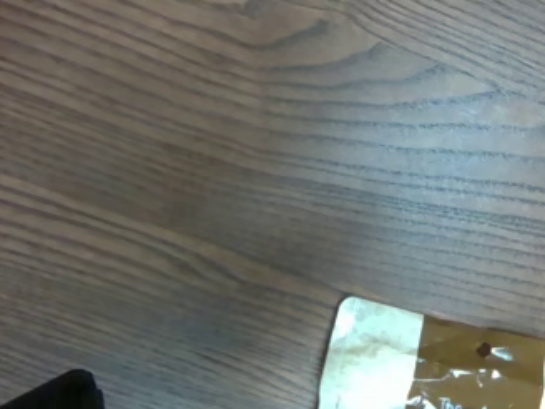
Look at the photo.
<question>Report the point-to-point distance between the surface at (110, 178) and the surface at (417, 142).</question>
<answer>approximately 15.0 centimeters</answer>
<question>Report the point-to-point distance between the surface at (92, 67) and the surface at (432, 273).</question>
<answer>approximately 19.2 centimeters</answer>
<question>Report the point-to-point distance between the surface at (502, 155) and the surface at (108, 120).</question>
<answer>approximately 19.4 centimeters</answer>
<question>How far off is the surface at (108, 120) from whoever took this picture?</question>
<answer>approximately 27.5 centimeters</answer>
